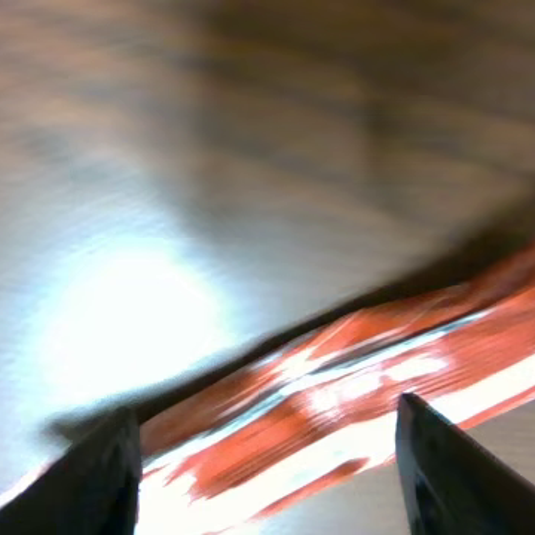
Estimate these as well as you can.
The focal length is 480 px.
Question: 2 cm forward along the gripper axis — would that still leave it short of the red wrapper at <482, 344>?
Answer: Yep

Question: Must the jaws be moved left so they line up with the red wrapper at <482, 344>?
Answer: Nope

